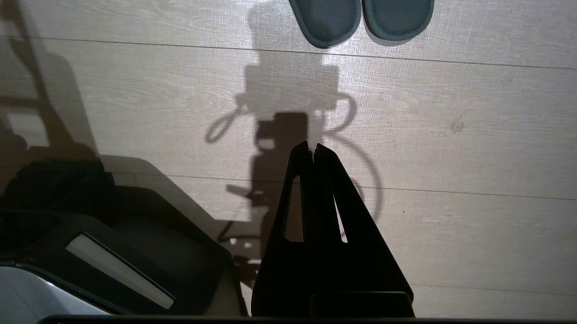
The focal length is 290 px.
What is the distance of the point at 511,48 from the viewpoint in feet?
1.26

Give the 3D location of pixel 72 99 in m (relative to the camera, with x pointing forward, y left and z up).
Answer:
(0.424, 0.320, 0.094)

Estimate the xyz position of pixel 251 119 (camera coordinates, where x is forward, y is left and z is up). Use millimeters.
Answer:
(431, 57, 64)

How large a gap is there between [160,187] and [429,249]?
47.3cm

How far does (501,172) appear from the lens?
1.485 feet

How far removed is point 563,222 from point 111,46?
2.471 ft

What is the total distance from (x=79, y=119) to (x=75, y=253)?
26.1 cm

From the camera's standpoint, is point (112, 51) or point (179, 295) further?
point (112, 51)

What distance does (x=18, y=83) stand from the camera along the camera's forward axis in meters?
0.42

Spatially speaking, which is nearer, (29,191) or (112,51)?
(29,191)

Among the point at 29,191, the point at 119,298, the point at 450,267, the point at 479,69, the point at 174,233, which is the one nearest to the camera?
the point at 119,298

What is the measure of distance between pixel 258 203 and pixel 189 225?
13.1cm

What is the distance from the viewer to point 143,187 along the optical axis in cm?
47.8

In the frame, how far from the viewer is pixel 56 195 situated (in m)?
0.36

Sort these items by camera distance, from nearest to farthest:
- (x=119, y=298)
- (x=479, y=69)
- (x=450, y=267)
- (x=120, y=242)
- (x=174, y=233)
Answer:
(x=119, y=298) → (x=120, y=242) → (x=479, y=69) → (x=174, y=233) → (x=450, y=267)

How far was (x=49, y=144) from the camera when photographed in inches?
17.78

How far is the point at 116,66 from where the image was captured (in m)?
0.41

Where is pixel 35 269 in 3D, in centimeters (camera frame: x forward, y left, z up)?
(22.9, 20.2, -8.5)

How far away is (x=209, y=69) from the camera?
40.5 cm

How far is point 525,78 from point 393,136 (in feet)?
0.62

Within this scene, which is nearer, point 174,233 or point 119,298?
point 119,298

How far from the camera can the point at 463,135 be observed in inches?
17.01

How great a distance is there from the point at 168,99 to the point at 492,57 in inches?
17.83
